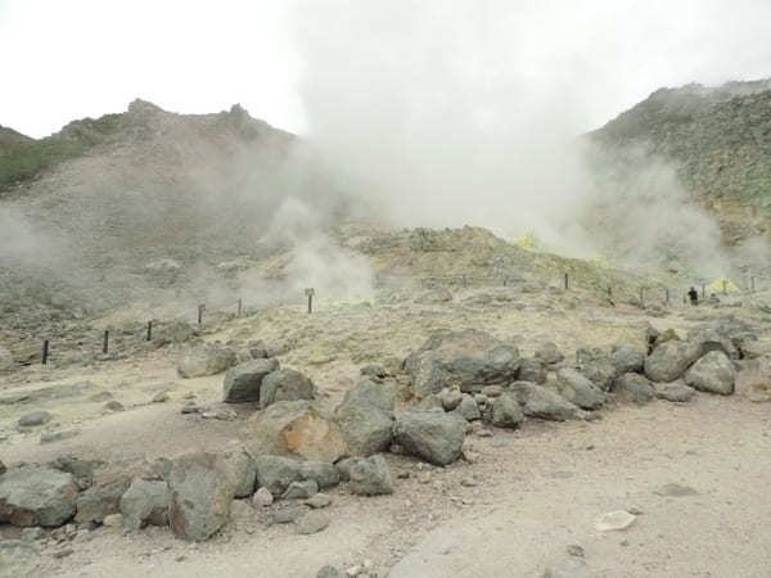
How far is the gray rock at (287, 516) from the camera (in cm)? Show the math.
Endpoints: (272, 515), (307, 511)
Physical span: about 26.8 cm
Span in pixels = sqrt((307 - 272)^2 + (515 - 511)^2) = 35 px
Focal length: about 460 px
Depth = focal length * physical span / span in pixels = 460 * 26.8 / 35 = 352.2 cm
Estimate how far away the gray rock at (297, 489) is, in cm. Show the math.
Endpoints: (280, 495), (318, 491)
Physical span: about 31.0 cm
Span in pixels = sqrt((318 - 280)^2 + (495 - 491)^2) = 38 px
Depth = focal length * physical span / span in pixels = 460 * 31.0 / 38 = 375.3 cm
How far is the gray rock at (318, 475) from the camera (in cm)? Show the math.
Endpoints: (299, 470), (340, 479)
Physical span: about 36.0 cm
Span in pixels = sqrt((340 - 299)^2 + (479 - 470)^2) = 42 px
Depth = focal length * physical span / span in pixels = 460 * 36.0 / 42 = 394.3 cm
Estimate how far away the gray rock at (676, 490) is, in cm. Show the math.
Endpoints: (656, 490), (698, 492)
Physical span: about 32.0 cm
Span in pixels = sqrt((698 - 656)^2 + (492 - 490)^2) = 42 px
Depth = focal length * physical span / span in pixels = 460 * 32.0 / 42 = 350.5 cm
